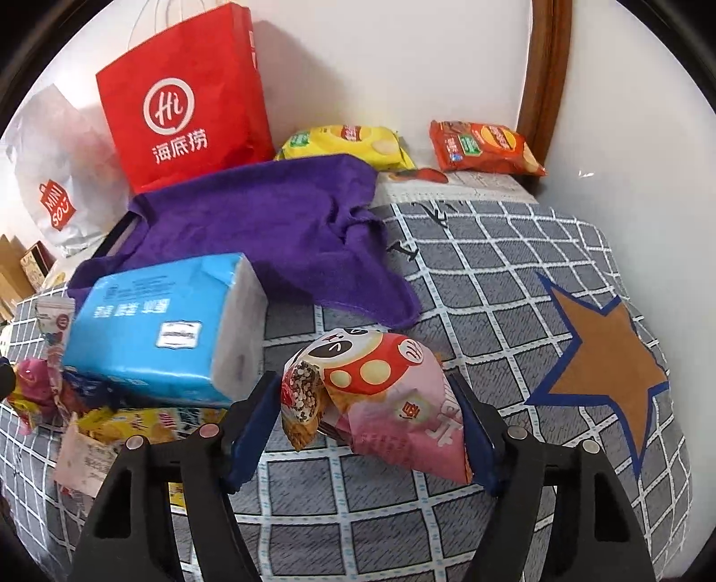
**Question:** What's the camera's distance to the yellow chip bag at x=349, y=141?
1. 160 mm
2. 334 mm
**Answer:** 2

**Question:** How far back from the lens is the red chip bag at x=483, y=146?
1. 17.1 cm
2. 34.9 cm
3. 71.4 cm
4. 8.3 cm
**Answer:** 2

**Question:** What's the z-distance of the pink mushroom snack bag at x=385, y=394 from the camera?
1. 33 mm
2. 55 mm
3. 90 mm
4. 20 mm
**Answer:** 3

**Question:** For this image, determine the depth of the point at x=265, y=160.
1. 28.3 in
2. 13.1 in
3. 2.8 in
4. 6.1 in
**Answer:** 2

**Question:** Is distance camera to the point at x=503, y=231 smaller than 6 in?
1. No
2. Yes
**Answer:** 1

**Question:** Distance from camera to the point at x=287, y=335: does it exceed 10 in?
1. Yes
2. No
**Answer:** 2

